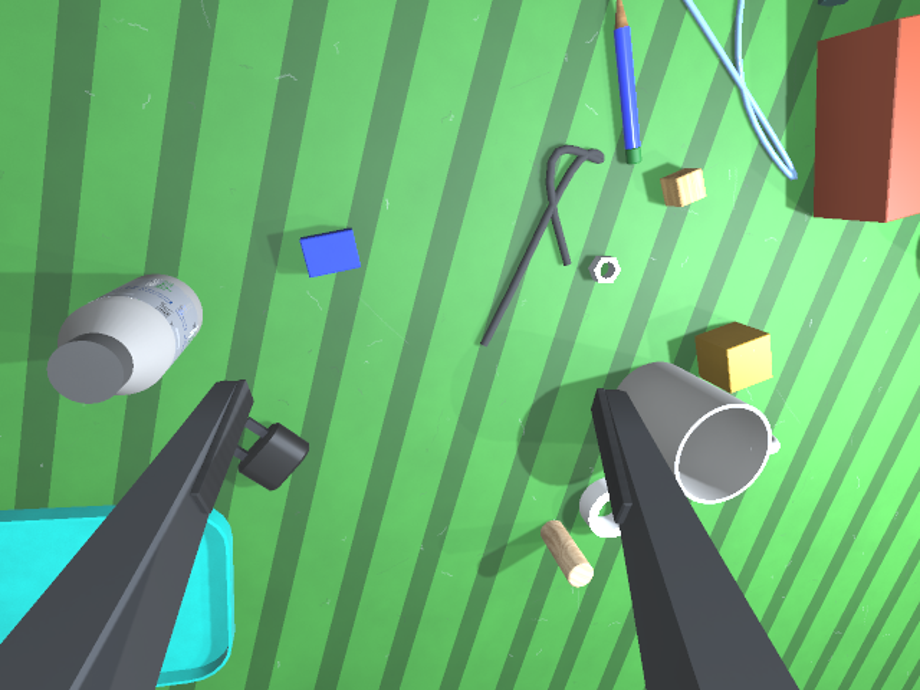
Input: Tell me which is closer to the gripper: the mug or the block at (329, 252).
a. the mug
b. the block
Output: b. the block
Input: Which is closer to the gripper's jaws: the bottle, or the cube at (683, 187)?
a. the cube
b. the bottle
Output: b. the bottle
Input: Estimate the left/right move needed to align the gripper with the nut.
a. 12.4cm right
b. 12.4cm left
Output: a. 12.4cm right
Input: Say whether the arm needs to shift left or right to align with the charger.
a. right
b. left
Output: b. left
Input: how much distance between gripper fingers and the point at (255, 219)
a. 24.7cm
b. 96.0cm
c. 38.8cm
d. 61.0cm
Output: a. 24.7cm
